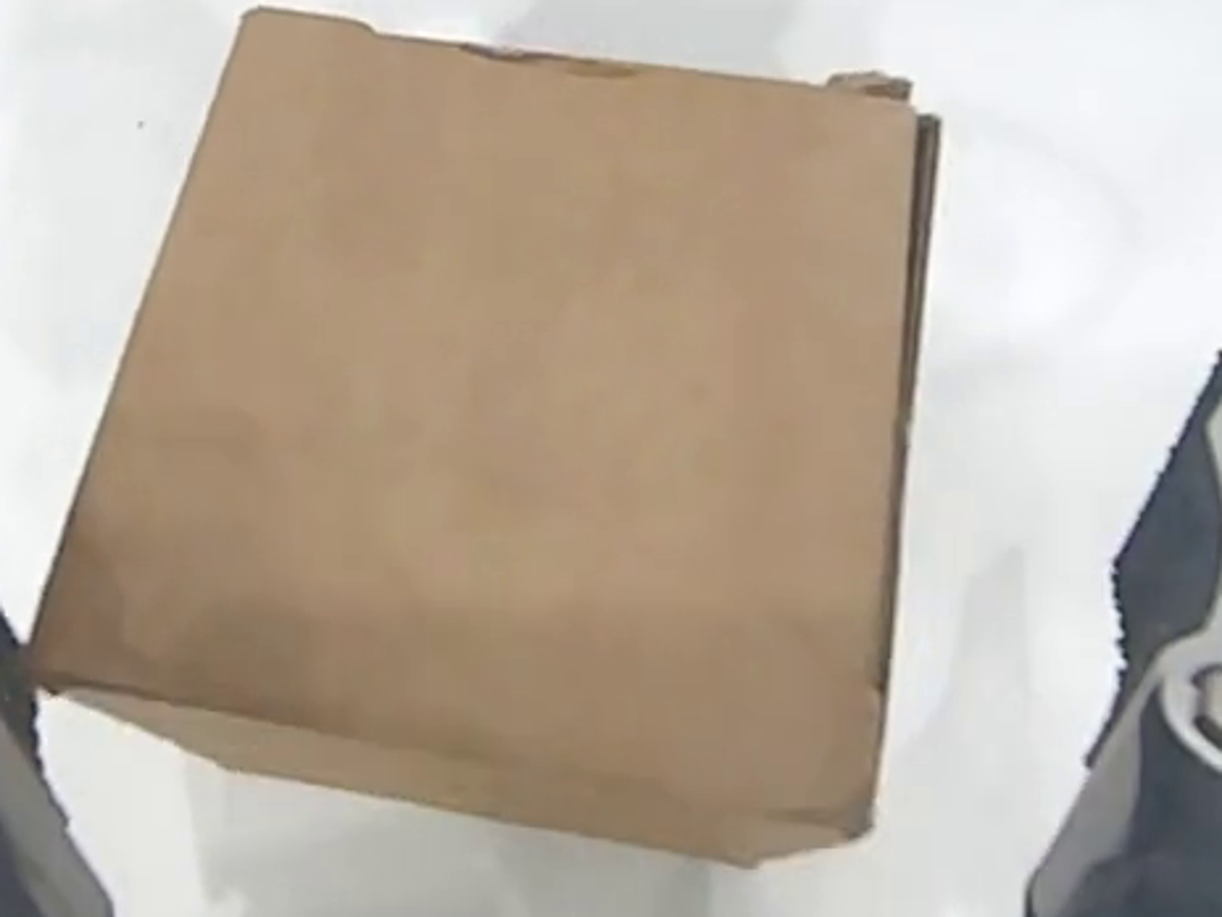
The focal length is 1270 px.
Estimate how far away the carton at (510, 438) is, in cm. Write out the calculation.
Actual size ~ 7.9 cm
Opposite edges: (112, 393), (902, 484)
Apparent size = sqrt((902 - 112)**2 + (484 - 393)**2) = 795 px
Distance from the camera = focal length * actual size / apparent size = 1270 * 7.9 / 795 = 12.6 cm
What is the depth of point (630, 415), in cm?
12.6
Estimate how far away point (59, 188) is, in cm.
23.5
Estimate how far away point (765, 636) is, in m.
0.117
